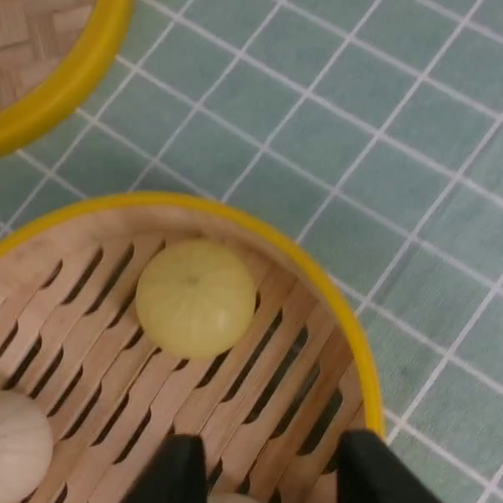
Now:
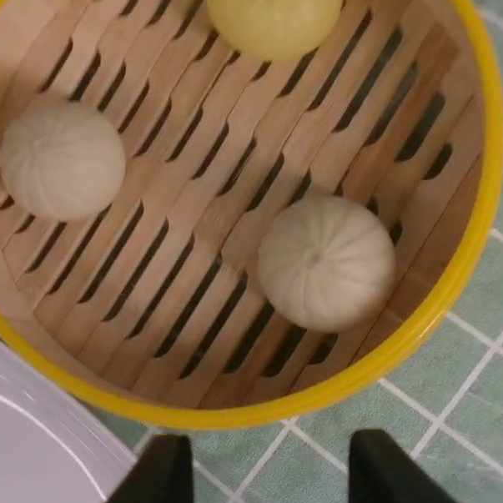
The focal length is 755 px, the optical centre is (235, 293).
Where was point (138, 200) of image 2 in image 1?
[63, 483]
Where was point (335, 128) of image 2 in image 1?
[245, 420]
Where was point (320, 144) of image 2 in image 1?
[231, 435]
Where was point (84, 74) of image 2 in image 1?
[24, 358]
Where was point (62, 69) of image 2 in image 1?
[6, 352]
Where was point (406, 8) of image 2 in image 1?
[311, 311]
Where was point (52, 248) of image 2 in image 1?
out of view
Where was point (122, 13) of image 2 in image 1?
[64, 302]
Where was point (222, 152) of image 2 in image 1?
[143, 438]
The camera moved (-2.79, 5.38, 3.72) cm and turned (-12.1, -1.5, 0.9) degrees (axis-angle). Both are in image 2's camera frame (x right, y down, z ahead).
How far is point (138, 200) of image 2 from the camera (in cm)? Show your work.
Same point in image 1: (63, 483)
Lens distortion: small
Without the rotation = (63, 483) rotated by (12.1, 1.5, -0.9) degrees = (90, 322)
Disparity in y = 322 - 200 = 122 px
Pixels from centre = 322 - 293 = 29 px
Depth = (focal length · move down - pixels from centre · move ahead) / disparity = (755 · 5.38 - 29 · 3.72) / 122 = (4061.9 - 107.88) / 122 = 3954.02 / 122 = 32.4 cm
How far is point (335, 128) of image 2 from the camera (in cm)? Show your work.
Same point in image 1: (245, 420)
Lens distortion: small
Without the rotation = (245, 420) rotated by (12.1, 1.5, -0.9) degrees = (265, 259)
Disparity in y = 259 - 128 = 131 px
Pixels from centre = 259 - 293 = -34 px
Depth = (focal length · move down - pixels from centre · move ahead) / disparity = (755 · 5.38 - (-34) · 3.72) / 131 = (4061.9 - (-126.48)) / 131 = 4188.38 / 131 = 32.0 cm
